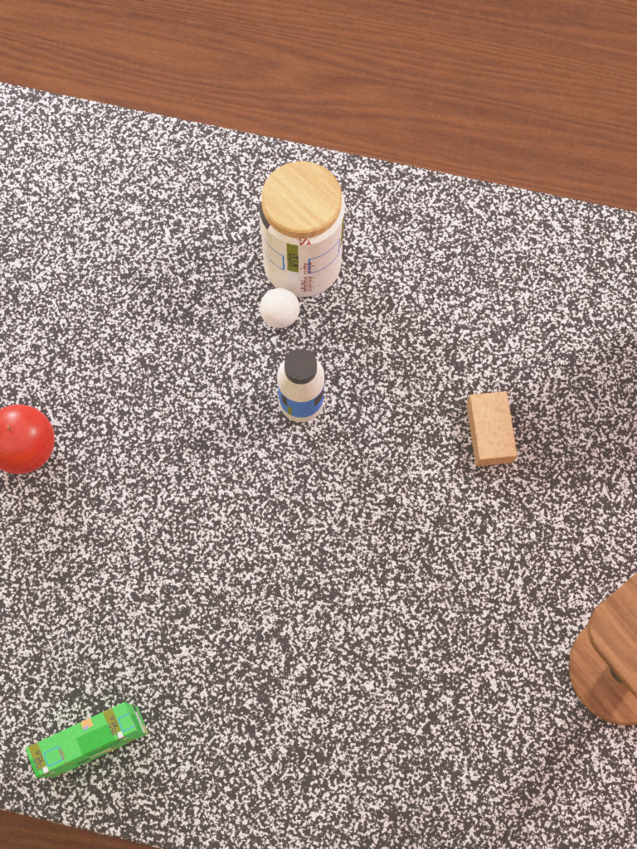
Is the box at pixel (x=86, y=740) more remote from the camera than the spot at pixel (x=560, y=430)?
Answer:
No
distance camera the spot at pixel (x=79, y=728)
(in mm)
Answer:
It's about 927 millimetres away.
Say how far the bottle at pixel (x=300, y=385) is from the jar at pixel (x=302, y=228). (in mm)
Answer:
Roughly 142 millimetres.
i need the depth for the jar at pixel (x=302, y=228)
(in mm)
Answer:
996 millimetres or so.
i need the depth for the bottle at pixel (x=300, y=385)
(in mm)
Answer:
1008 millimetres.
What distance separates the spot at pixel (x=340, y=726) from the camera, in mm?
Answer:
1004 millimetres.
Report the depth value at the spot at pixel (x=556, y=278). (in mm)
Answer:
It's roughly 1139 millimetres from the lens.
